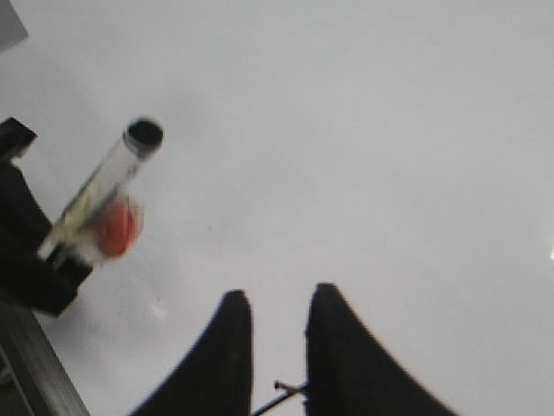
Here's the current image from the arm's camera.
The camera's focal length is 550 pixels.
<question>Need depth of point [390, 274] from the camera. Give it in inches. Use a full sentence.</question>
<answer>In this image, the depth of point [390, 274] is roughly 13 in.</answer>
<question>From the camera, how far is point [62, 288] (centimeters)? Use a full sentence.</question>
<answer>The distance from the camera to point [62, 288] is 27 cm.</answer>
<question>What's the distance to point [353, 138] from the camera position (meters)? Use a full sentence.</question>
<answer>Relative to the camera, point [353, 138] sits at a depth of 0.37 m.</answer>
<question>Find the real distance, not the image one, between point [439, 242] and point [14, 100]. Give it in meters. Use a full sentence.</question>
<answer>The straight-line distance between point [439, 242] and point [14, 100] is 0.39 m.</answer>
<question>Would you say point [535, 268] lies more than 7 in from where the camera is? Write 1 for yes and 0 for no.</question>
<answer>1</answer>
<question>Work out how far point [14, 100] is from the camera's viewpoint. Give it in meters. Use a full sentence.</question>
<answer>Looking through the camera, point [14, 100] is about 0.50 m away.</answer>
